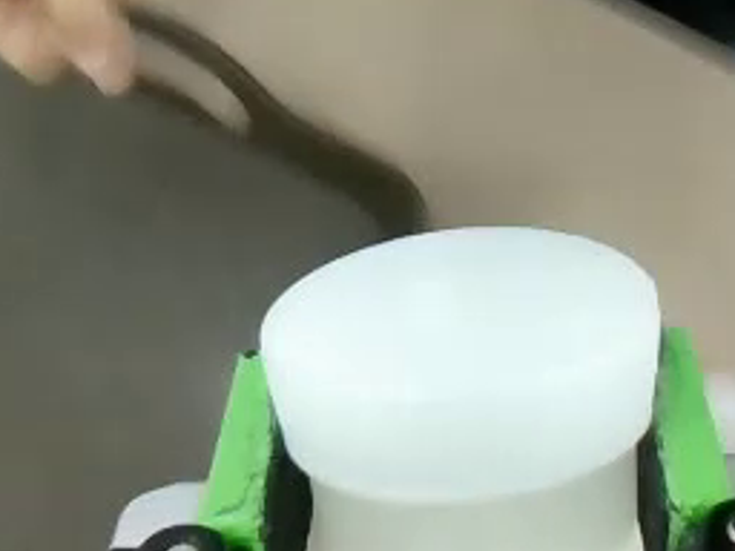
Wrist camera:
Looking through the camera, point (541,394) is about 12 centimeters away.
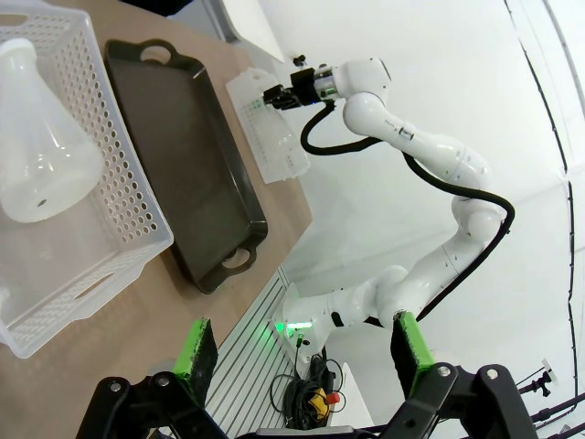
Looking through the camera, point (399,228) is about 179 centimeters away.
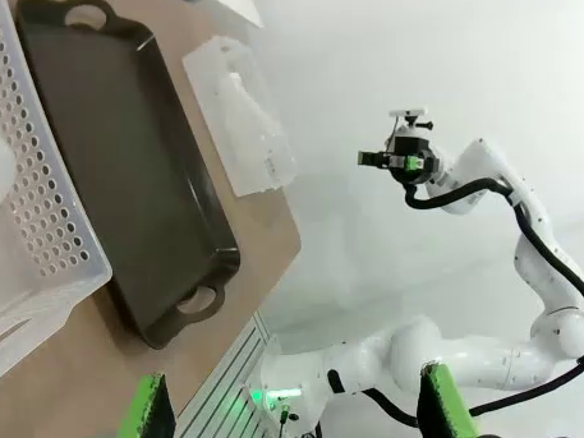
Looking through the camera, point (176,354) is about 50 centimeters away.
